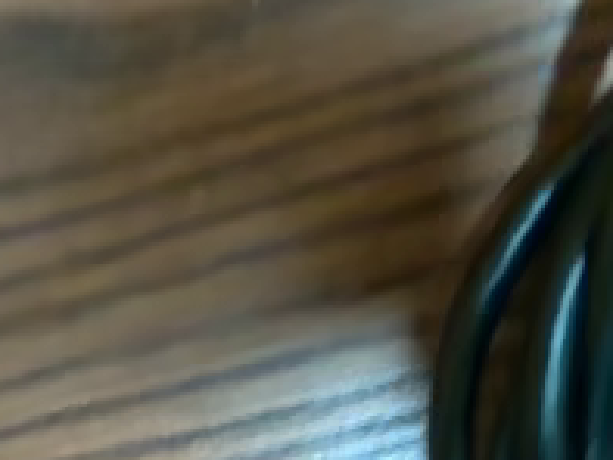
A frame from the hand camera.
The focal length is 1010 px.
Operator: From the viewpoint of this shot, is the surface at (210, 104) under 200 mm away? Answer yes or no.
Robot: Yes.
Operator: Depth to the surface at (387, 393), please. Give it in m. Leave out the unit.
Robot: 0.109
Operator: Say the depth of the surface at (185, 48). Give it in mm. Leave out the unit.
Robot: 101
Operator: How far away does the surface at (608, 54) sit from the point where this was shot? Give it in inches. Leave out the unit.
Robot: 3.9
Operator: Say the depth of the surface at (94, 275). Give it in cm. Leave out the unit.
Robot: 10.7
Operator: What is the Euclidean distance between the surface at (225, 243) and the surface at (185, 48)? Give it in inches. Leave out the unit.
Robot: 0.8
